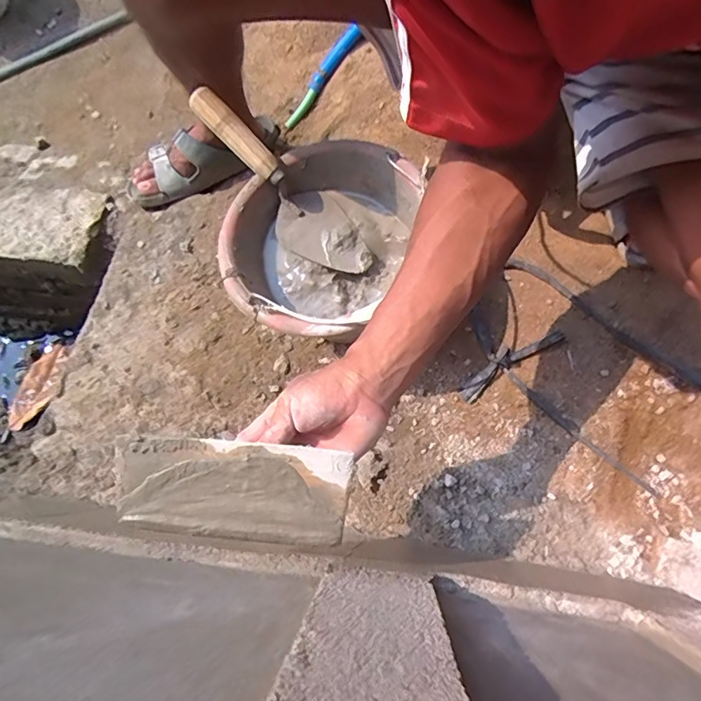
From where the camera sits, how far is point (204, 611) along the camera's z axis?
34.6 cm

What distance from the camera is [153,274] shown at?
740 mm

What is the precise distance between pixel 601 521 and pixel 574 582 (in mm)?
79

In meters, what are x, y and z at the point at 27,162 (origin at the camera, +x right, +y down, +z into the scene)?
(-0.548, -0.321, 0.869)

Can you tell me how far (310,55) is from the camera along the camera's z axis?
2.697 ft

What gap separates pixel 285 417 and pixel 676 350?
1.600 feet

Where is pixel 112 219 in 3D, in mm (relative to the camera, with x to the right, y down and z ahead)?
(-378, -210, 809)

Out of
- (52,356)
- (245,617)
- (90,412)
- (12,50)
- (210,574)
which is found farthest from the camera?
(52,356)

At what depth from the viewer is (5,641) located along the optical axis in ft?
0.89

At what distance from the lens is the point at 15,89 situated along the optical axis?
0.94m

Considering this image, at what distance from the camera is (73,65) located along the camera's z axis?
0.94 m

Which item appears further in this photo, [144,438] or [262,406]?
[262,406]

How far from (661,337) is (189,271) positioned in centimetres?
63.9

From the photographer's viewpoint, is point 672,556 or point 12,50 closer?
point 672,556

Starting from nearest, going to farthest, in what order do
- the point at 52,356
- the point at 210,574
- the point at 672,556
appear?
the point at 210,574
the point at 672,556
the point at 52,356

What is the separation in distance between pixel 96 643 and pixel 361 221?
0.49m

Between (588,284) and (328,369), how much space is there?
0.41 metres

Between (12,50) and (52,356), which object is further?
(52,356)

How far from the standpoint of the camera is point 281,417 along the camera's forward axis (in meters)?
0.38

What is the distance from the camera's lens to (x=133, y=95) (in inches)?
35.65

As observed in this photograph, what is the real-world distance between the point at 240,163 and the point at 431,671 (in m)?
0.76

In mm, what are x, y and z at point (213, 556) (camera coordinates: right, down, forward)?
(-125, 189, 467)

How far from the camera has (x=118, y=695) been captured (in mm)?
233
